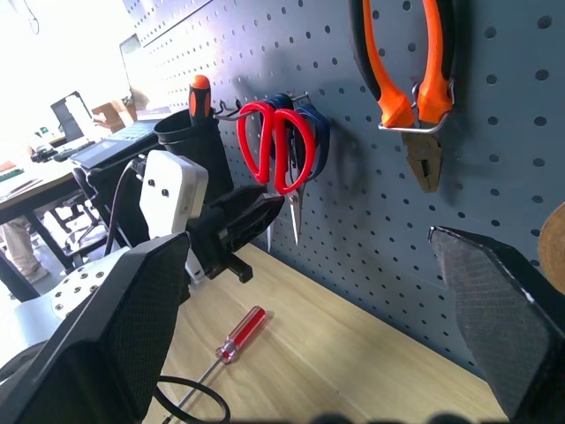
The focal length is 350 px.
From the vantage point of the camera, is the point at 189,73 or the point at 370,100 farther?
the point at 189,73

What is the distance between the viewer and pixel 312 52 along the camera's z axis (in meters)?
0.290

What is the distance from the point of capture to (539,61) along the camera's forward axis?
0.170 meters

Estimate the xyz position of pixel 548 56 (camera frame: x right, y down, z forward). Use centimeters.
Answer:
(13.2, -7.6, 16.7)

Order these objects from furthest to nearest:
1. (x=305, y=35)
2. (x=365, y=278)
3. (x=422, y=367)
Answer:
(x=365, y=278), (x=422, y=367), (x=305, y=35)

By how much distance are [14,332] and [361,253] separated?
0.316 m

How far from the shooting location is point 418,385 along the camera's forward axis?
13.18 inches

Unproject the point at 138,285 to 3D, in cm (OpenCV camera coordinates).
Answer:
(-2.9, 1.5, 7.2)

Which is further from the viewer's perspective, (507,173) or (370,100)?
(370,100)

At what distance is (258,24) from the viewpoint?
0.328 metres

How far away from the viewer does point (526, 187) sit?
20.6cm

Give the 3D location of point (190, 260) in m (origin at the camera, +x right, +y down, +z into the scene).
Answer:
(-0.064, 0.035, 0.260)

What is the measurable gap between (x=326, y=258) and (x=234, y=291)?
171mm

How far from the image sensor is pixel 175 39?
1.647ft

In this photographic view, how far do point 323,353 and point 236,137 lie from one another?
310mm

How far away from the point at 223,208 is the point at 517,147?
224mm

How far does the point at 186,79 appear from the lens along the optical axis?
54.4cm

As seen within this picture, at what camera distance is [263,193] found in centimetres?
34.3

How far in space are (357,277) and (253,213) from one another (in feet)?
0.600

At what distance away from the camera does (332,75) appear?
0.285 metres

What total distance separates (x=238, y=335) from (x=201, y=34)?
38.5 centimetres

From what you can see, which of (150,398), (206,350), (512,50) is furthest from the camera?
(206,350)

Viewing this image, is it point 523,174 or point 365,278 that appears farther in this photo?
point 365,278
